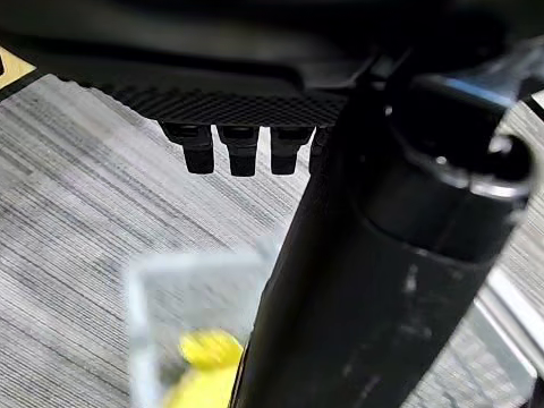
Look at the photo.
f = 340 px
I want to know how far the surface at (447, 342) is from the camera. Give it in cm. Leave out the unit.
6.5
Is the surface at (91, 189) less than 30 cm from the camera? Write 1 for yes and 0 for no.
0
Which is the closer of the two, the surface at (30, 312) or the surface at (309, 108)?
surface at (309, 108)
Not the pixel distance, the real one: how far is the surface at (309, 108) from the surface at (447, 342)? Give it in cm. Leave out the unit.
5.2
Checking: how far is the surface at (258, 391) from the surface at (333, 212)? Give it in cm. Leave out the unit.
4.9
